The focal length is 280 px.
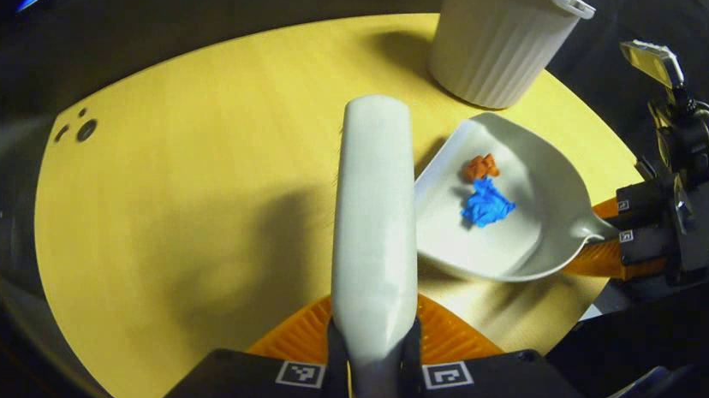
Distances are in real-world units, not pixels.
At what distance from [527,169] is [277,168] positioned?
0.270 metres

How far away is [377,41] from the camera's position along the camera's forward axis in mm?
379

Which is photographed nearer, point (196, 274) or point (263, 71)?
point (196, 274)

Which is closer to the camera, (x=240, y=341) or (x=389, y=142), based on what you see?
(x=389, y=142)

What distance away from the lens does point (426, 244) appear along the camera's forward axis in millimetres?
229

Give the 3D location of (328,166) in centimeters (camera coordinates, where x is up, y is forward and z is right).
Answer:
(3.5, 26.1, -2.5)

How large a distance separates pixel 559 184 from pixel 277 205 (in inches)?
11.34

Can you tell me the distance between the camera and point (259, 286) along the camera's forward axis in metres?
0.206

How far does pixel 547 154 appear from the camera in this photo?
0.241 m

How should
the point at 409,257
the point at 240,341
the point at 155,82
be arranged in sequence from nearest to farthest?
the point at 409,257 < the point at 240,341 < the point at 155,82

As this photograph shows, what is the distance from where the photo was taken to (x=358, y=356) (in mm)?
92

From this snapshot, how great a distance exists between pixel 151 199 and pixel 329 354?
0.795ft

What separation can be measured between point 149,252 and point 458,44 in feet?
1.383

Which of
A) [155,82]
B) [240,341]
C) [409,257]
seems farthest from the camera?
[155,82]

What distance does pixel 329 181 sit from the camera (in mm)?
254

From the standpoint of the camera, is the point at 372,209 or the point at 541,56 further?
the point at 541,56

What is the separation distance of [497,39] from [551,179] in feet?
0.613

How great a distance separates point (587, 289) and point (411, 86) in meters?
0.376

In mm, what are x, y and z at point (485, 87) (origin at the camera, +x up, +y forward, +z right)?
(158, 291, 167)

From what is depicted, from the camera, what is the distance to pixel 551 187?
24.3 centimetres

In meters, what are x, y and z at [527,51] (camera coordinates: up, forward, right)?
(0.183, 0.218, 0.193)

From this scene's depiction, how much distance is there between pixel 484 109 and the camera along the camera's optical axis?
328 millimetres

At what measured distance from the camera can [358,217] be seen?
0.368ft
